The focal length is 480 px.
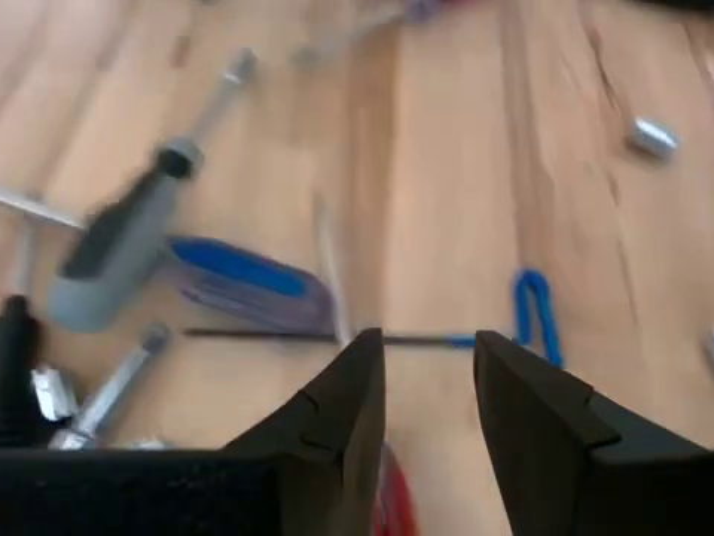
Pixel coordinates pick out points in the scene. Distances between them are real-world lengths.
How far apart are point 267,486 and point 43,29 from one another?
0.385 meters

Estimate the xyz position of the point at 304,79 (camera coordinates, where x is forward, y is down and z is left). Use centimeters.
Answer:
(30.7, -11.8, 3.3)

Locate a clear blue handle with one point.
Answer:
(238,283)

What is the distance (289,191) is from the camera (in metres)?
0.264

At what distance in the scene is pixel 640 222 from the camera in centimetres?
26.1

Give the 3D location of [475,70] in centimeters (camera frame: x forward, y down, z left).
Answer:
(31.7, -13.1, -7.9)

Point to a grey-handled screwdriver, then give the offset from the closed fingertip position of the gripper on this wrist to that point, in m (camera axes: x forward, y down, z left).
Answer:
[128, 246], offset (0.078, -0.028, 0.103)

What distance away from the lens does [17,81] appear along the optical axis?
0.298 m

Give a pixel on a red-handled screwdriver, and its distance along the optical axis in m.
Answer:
(388,499), 0.186 m

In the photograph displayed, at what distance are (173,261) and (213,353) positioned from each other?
0.145 feet

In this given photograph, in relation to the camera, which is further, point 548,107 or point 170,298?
point 548,107

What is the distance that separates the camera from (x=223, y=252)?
21.4 cm

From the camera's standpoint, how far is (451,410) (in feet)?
0.684

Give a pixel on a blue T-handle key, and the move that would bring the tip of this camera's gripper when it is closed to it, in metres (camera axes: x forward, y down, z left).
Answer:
(543, 307), offset (0.122, 0.000, -0.074)

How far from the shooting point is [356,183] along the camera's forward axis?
0.878 ft

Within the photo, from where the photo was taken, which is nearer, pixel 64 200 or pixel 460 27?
pixel 64 200

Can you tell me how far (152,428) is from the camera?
0.665 feet

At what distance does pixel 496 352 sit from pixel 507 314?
150mm

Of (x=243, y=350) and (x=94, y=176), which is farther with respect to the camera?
(x=94, y=176)

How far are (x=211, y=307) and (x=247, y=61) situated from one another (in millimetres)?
172

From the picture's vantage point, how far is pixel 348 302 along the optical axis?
23.3cm
